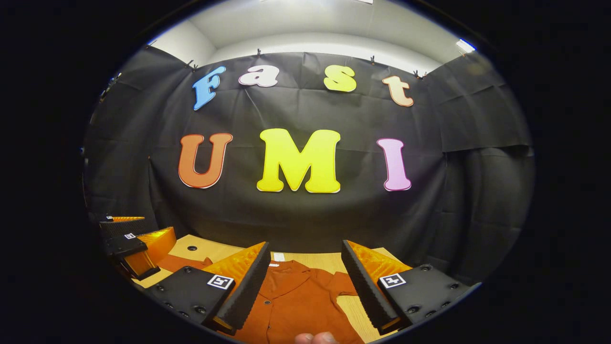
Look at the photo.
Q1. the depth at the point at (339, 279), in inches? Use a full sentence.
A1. Measured from the camera, the point at (339, 279) is 17 in away.

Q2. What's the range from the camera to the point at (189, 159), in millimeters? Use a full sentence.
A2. Along the camera's viewing axis, the point at (189, 159) is 589 mm out.

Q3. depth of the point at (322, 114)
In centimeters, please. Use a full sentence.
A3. Looking through the camera, the point at (322, 114) is about 71 cm away.

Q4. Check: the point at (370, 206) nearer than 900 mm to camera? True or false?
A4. true

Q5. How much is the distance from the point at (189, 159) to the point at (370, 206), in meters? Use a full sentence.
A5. Measured in 3D, the distance from the point at (189, 159) to the point at (370, 206) is 0.93 m.

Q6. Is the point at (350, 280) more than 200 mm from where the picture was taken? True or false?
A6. true

